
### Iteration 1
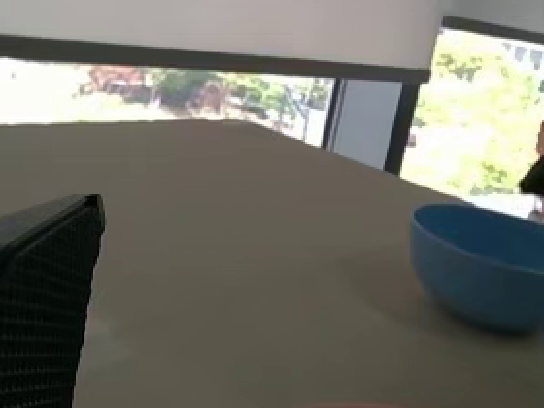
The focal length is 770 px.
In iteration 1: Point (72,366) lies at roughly 9.5 centimeters from the camera.
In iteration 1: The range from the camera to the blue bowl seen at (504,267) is 46.7 centimeters.

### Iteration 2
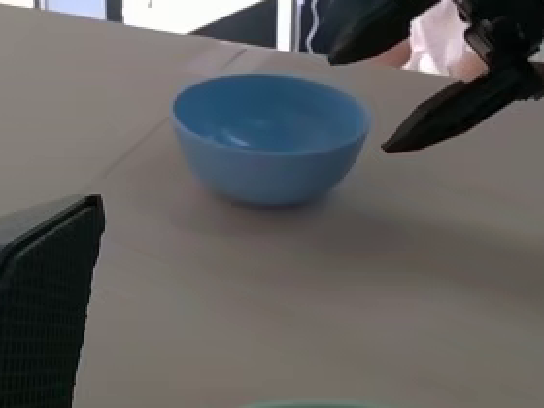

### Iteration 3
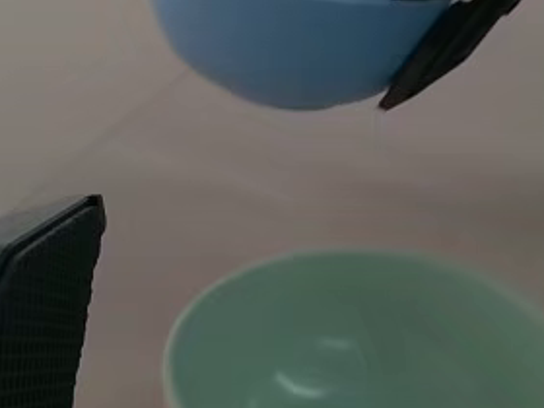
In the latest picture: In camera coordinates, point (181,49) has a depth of 32.6 centimeters.
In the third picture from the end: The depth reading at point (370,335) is 47.2 centimeters.
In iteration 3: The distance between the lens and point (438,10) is 31.5 centimeters.
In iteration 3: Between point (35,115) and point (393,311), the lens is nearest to point (393,311).
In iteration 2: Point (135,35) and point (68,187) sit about 33.5 centimeters from each other.
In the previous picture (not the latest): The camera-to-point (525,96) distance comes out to 37.3 centimeters.
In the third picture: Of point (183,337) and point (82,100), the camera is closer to point (183,337).
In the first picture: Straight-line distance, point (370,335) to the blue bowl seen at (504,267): 9.1 centimeters.
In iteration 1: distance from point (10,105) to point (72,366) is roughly 100.4 centimeters
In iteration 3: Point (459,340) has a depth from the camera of 29.2 centimeters.
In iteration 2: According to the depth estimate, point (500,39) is 36.1 centimeters from the camera.
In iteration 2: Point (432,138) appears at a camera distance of 38.8 centimeters.
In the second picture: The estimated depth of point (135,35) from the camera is 80.1 centimeters.
